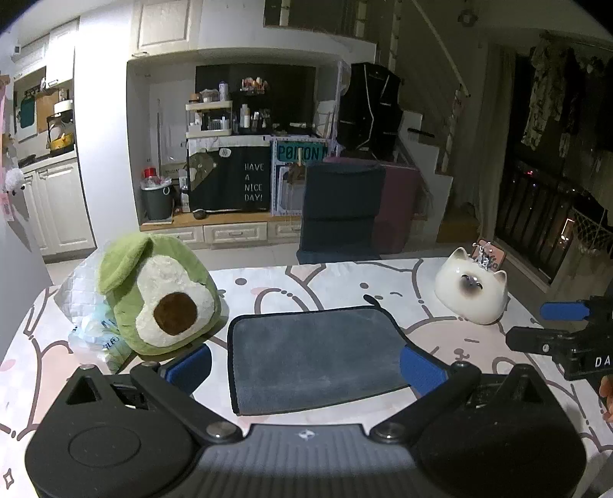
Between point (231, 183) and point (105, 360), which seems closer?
point (105, 360)

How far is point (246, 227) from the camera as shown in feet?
6.985

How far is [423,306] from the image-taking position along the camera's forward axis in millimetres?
572

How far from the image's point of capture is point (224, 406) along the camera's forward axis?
356 millimetres

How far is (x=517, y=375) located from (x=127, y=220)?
232.1cm

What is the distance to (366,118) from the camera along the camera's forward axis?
69.43 inches

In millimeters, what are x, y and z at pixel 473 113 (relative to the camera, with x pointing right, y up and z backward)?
(1761, 1737, -2239)

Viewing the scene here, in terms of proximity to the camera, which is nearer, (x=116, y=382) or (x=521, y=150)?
(x=116, y=382)

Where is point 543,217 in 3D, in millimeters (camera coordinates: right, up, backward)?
(2342, 614, -2034)

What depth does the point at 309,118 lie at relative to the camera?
83.78 inches

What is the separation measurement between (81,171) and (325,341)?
2.172 m

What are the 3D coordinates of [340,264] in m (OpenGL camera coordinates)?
(0.083, 0.038, -0.681)

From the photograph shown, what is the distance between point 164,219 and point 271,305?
6.076ft

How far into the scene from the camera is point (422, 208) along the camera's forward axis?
2.367 metres

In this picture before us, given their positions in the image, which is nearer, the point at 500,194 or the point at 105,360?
the point at 105,360

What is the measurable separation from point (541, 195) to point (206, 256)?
3.133m

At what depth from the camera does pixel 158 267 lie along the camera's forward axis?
1.274 feet

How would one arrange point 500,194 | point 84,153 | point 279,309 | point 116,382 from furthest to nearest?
point 500,194 → point 84,153 → point 279,309 → point 116,382

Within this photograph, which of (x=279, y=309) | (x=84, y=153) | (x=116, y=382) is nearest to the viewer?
(x=116, y=382)

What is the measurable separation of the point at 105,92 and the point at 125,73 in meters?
0.193

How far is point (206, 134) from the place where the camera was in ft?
5.745

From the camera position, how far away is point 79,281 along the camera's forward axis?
333 mm

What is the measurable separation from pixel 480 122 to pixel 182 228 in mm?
3114
